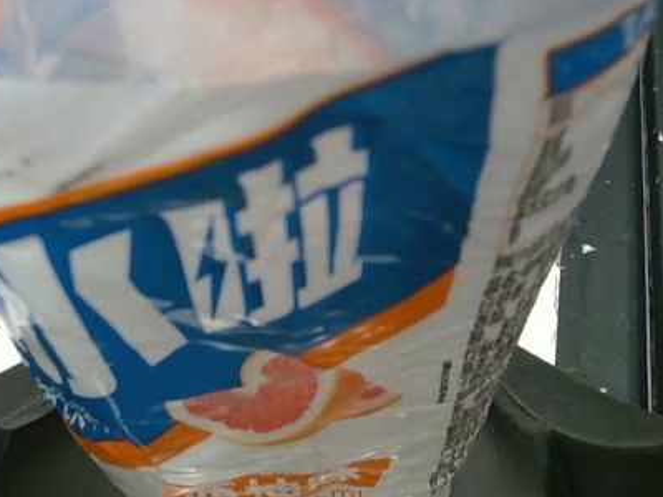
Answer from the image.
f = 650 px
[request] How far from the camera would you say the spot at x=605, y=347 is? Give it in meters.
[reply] About 0.242 m.
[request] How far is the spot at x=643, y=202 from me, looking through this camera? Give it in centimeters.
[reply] About 26.8 cm.
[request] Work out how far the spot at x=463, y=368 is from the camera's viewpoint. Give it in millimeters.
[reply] About 72 mm.
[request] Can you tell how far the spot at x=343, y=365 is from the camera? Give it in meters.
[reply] About 0.065 m.
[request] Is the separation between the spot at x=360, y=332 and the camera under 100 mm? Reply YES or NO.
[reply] YES.
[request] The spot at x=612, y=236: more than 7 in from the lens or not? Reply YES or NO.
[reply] YES.
